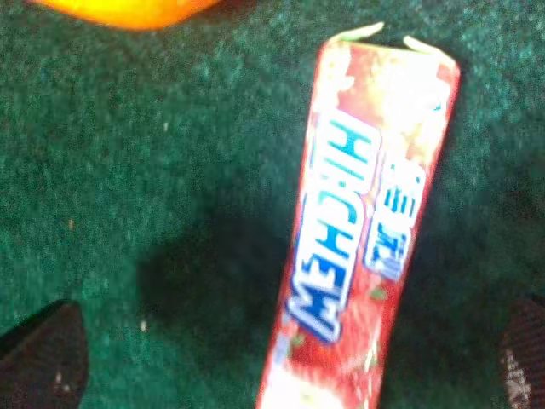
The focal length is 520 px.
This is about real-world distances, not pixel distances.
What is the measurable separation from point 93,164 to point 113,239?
0.02 meters

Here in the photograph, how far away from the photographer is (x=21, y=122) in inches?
5.45

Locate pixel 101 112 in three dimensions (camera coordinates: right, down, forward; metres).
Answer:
(-0.044, -0.023, 0.135)

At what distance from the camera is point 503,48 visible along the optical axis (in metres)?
0.12

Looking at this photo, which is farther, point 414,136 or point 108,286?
point 108,286

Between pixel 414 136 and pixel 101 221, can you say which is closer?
pixel 414 136

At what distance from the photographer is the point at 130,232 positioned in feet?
0.46

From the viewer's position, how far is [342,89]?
11.5 centimetres

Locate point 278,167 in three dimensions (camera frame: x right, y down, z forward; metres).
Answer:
(0.002, -0.009, 0.132)

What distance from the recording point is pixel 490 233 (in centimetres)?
12.9

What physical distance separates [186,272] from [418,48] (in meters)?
0.08

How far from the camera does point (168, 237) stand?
0.14m

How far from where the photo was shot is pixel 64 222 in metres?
0.14

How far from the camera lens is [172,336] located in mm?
145

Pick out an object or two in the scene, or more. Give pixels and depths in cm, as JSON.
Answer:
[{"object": "roll", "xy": [366, 214], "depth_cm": 11.9}]

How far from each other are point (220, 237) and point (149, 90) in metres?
0.04
